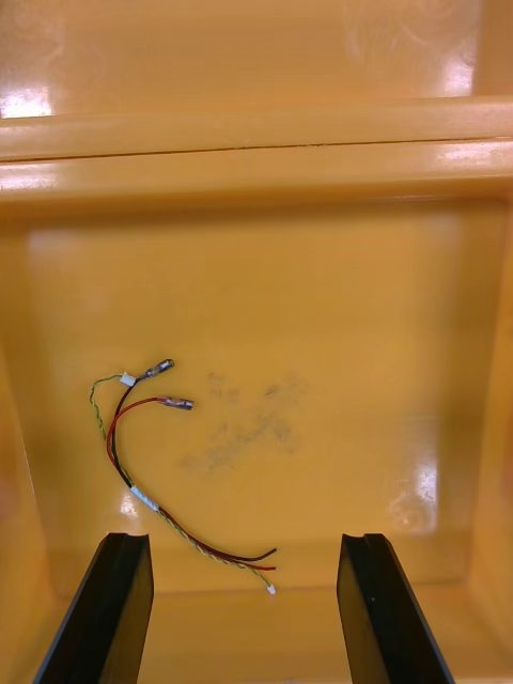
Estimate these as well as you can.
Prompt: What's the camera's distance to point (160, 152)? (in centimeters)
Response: Its depth is about 16.7 centimeters.

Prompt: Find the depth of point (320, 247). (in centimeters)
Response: 24.0 centimeters, roughly.

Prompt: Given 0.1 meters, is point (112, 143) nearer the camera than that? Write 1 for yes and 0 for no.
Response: 0

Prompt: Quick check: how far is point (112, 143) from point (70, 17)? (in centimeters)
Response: Around 9.9 centimeters.

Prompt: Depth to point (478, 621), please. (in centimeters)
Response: Close to 28.2 centimeters.

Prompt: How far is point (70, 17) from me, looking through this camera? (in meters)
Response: That's 0.207 meters.

